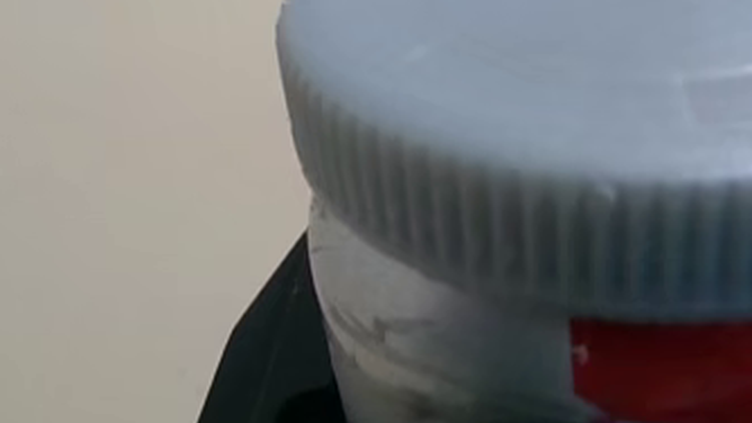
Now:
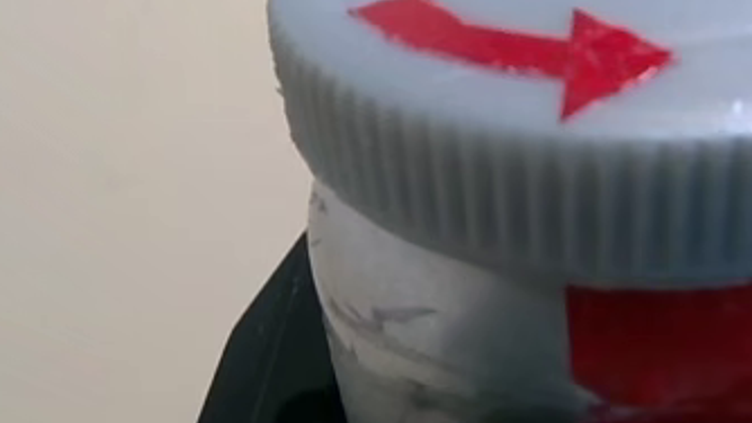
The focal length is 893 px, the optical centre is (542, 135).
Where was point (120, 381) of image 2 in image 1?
hidden
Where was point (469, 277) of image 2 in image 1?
moved
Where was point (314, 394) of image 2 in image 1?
on the gripper
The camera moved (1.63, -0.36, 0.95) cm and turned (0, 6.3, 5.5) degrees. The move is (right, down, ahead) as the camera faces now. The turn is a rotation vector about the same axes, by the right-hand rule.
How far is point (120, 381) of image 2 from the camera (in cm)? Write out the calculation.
Same point in image 1: hidden, so can't triangulate
Depth ≈ 24.2 cm
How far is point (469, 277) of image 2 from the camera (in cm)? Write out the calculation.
Same point in image 1: it moved, so can't triangulate
Depth ≈ 6.5 cm
